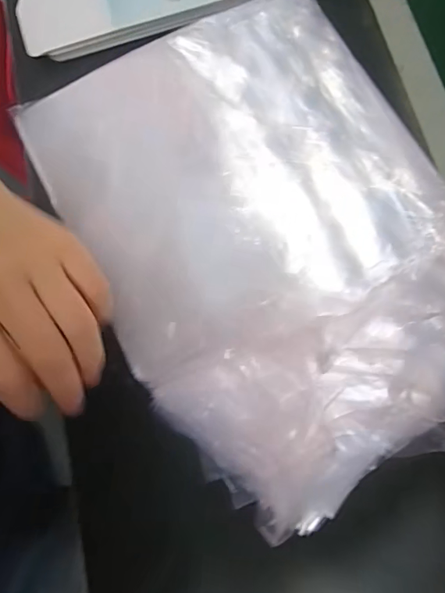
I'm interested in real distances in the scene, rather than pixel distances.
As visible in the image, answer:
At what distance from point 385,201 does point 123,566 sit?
0.30 meters

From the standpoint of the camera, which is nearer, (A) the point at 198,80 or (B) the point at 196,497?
(A) the point at 198,80

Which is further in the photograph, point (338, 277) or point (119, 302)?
point (119, 302)

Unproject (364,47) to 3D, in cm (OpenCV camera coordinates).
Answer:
(12.1, -21.4, 29.3)

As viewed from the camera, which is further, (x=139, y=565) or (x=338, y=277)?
(x=139, y=565)

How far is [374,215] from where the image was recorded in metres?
0.24

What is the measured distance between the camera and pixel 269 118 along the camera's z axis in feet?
0.83

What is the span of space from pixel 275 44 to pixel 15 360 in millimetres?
279

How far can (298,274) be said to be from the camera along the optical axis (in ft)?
0.80

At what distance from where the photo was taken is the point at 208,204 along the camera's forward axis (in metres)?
0.26

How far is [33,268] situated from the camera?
0.20m

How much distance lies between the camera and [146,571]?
29.5 cm

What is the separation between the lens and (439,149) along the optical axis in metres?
0.29

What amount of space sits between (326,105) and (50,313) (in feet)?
0.75

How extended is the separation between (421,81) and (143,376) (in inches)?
12.33

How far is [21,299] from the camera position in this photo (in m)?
0.19

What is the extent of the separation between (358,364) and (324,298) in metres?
0.05

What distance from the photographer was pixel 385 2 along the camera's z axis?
29.5 centimetres

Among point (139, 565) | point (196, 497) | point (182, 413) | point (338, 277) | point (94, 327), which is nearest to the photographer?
point (94, 327)

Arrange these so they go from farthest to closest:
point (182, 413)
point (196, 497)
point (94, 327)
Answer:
1. point (196, 497)
2. point (182, 413)
3. point (94, 327)

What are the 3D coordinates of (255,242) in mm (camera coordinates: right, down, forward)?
(23, -38, 248)

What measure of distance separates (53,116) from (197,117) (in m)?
0.12

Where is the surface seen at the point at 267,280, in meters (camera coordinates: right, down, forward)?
(0.031, -0.013, 0.248)
